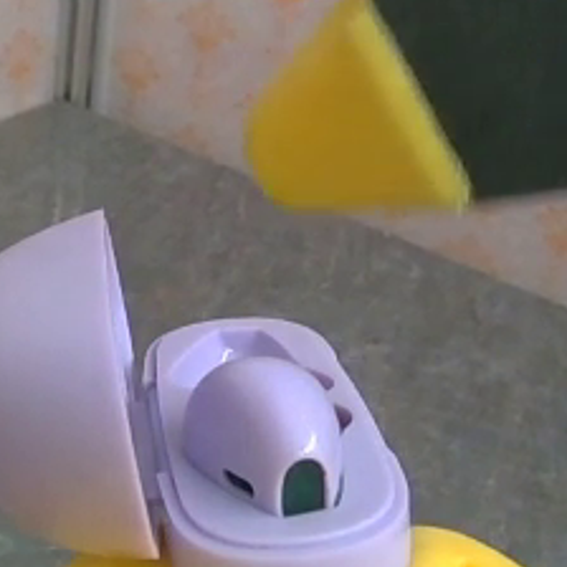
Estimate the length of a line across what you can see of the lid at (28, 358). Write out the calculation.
Real span ≈ 2.4 cm
Edges: (14, 246), (52, 542)
Span in the image = √((52 - 14)² + (542 - 246)²) = 298 px
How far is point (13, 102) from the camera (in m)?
0.92
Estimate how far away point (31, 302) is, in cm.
7.6
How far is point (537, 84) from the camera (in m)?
0.15
